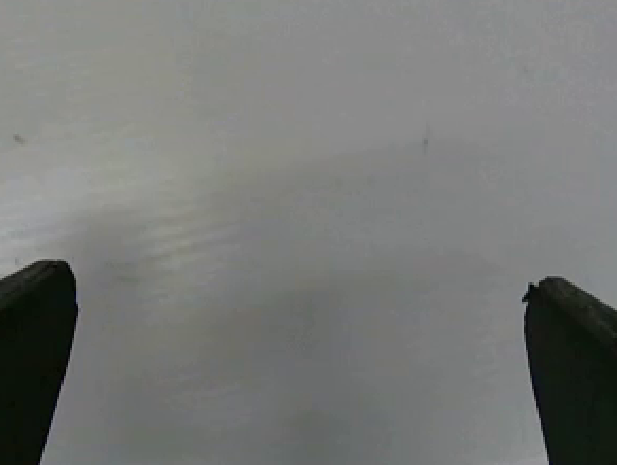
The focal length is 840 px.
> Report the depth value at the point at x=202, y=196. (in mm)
283 millimetres.
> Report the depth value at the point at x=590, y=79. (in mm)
321 millimetres.
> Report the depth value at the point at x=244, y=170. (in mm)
287 millimetres.
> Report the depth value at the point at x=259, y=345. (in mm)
285 millimetres.
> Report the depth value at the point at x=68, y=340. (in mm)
152 millimetres.
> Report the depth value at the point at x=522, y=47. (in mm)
314 millimetres.
